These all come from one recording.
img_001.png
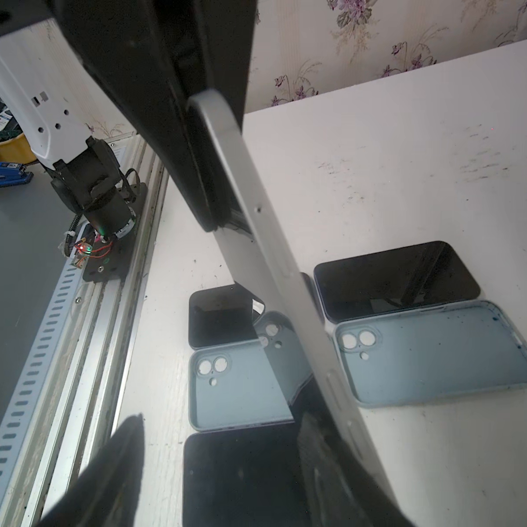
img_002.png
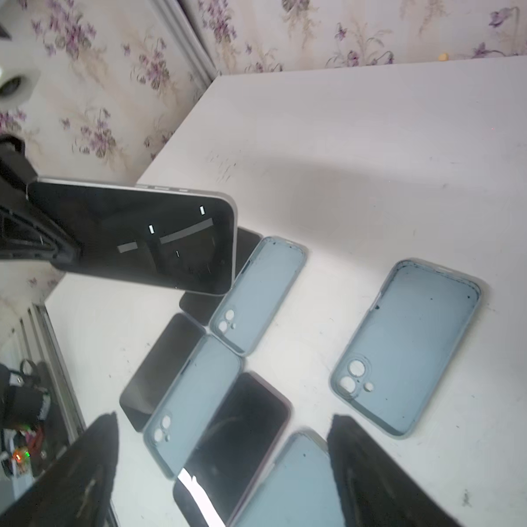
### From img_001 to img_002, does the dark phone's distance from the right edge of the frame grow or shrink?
grow

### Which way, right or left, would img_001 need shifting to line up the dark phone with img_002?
left

